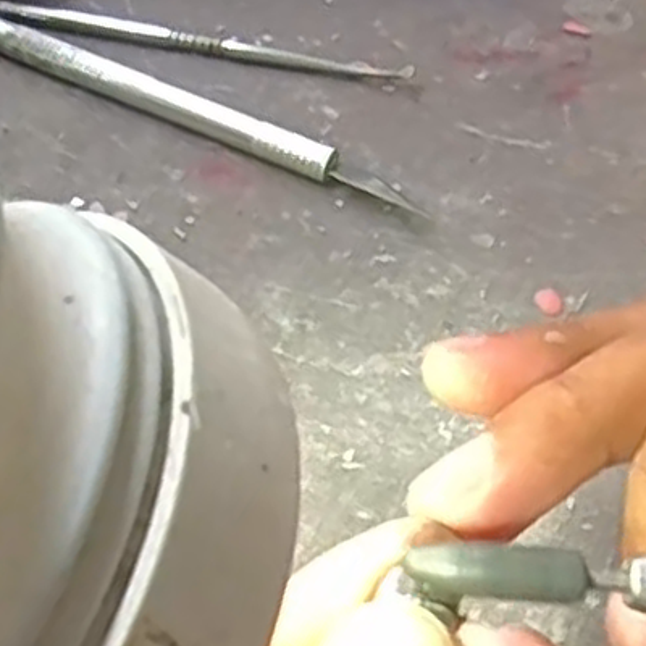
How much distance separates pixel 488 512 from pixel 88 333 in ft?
0.22

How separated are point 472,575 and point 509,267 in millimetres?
114

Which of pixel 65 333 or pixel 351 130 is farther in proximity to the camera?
pixel 351 130

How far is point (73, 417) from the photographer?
0.243 ft

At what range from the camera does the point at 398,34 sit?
10.35 inches

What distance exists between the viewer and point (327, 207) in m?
0.23

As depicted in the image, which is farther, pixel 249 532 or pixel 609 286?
pixel 609 286

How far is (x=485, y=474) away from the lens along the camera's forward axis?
5.17 inches

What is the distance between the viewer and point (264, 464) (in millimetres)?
84

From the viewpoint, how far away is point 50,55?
0.25 metres

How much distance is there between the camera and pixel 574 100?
25.1 cm

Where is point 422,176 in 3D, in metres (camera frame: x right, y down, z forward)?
(0.023, -0.033, 0.239)

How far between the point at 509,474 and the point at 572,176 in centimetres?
12.3

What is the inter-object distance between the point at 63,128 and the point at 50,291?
0.576 feet

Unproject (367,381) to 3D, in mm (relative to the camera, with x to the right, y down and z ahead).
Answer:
(9, 12, 209)

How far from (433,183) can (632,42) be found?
71mm

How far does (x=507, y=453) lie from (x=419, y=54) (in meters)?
0.15

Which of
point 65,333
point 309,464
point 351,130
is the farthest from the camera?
point 351,130

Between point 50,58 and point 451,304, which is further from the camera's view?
point 50,58

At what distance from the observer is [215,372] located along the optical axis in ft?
0.28

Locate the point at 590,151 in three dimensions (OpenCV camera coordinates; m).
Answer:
(0.062, -0.040, 0.242)

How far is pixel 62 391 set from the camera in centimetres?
7.5

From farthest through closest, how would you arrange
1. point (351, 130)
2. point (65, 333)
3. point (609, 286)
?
1. point (351, 130)
2. point (609, 286)
3. point (65, 333)
